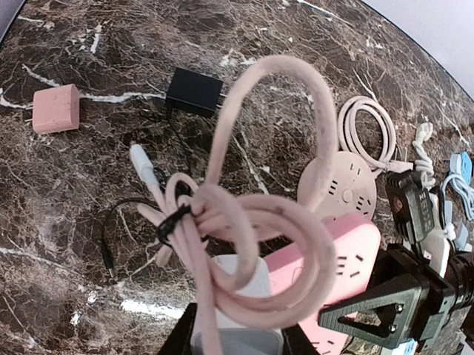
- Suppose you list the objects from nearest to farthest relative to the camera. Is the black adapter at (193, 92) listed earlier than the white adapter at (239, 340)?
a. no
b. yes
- a
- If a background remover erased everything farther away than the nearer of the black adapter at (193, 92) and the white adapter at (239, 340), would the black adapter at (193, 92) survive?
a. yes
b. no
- b
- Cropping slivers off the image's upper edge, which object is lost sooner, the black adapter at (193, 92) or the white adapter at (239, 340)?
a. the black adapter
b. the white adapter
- a
